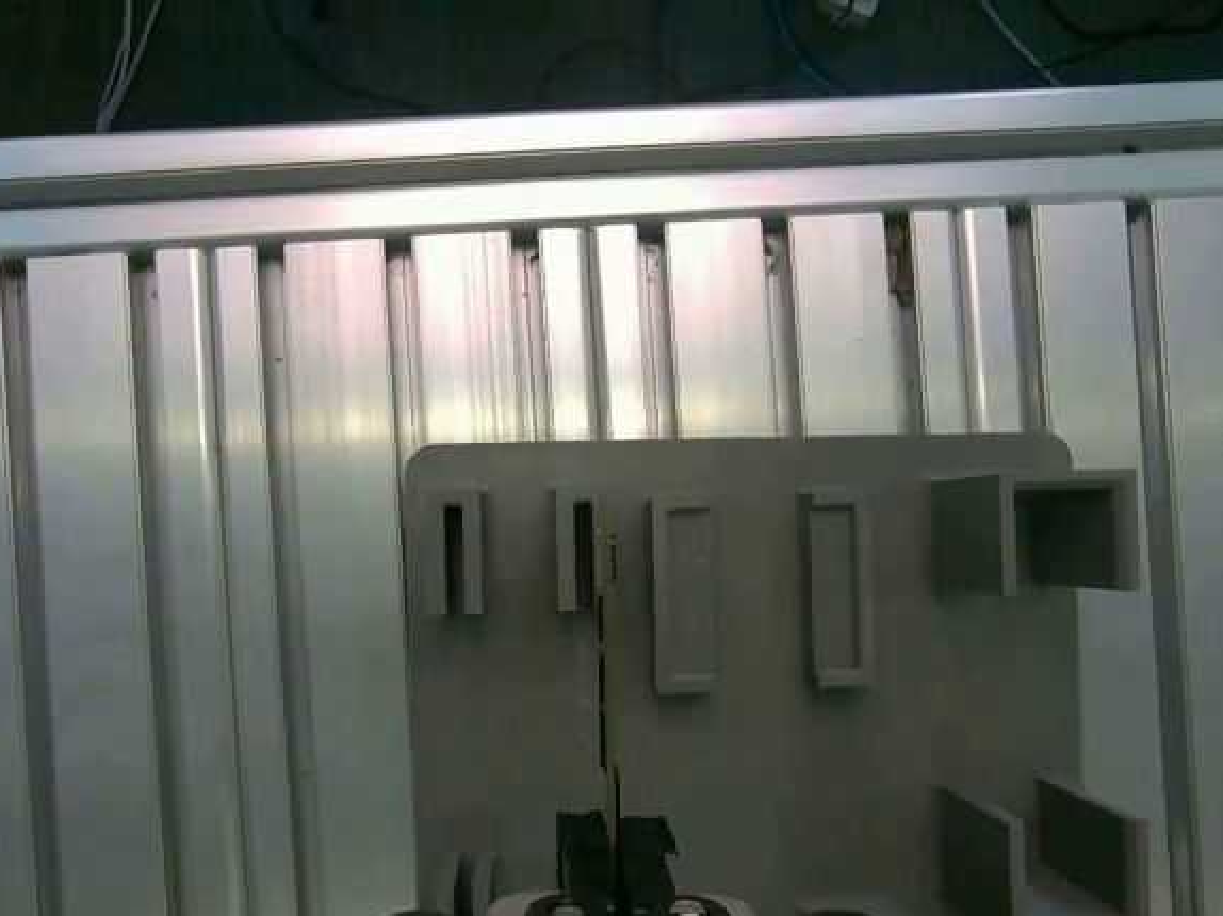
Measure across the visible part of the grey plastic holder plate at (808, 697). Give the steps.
Actual span ~ 20.5 cm
Opposite edges: (413, 694), (1077, 690)
Apparent span = sqrt((1077 - 413)**2 + (694 - 690)**2) = 664 px
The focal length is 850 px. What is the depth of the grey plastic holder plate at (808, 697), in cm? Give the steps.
Depth = focal length * actual span / apparent span = 850 * 20.5 / 664 = 26.2 cm
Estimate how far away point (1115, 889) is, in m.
0.226
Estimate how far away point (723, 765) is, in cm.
25.5
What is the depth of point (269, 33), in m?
1.077
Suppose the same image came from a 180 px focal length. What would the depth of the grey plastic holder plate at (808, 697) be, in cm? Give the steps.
Depth = focal length * actual span / apparent span = 180 * 20.5 / 664 = 5.6 cm
